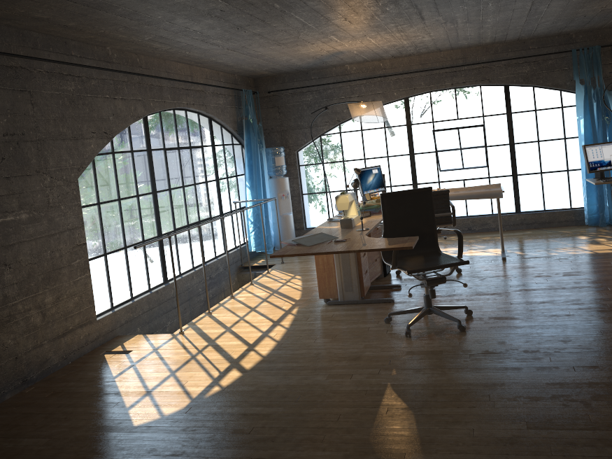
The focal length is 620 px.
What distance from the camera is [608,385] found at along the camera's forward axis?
3314 millimetres

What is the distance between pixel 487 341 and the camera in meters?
4.20

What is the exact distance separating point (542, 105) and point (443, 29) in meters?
14.2

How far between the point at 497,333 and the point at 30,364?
3260 millimetres

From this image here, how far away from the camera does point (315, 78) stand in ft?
28.7

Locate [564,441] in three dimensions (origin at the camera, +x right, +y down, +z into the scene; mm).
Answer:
(1158, 945, 2817)

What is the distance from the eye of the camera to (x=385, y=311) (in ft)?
17.0

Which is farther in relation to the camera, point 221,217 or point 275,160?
point 275,160

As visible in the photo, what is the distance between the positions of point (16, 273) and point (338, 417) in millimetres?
2486

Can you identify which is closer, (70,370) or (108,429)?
(108,429)

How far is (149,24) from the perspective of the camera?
4.74 m

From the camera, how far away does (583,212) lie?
8.05 meters

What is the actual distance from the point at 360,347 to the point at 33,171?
268cm

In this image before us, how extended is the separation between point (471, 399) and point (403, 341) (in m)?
1.08

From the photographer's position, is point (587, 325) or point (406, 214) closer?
point (587, 325)

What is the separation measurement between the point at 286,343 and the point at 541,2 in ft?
12.5

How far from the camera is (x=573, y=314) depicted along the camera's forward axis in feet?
14.9

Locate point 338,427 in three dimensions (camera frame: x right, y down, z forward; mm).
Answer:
(169, 1002, 3233)

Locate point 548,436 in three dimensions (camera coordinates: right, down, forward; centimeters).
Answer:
(111, 94, 287)

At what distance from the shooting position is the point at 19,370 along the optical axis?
14.3ft

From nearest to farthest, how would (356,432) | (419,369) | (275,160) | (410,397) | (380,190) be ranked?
1. (356,432)
2. (410,397)
3. (419,369)
4. (380,190)
5. (275,160)

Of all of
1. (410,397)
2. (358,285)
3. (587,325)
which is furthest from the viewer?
(358,285)

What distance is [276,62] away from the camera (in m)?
7.59
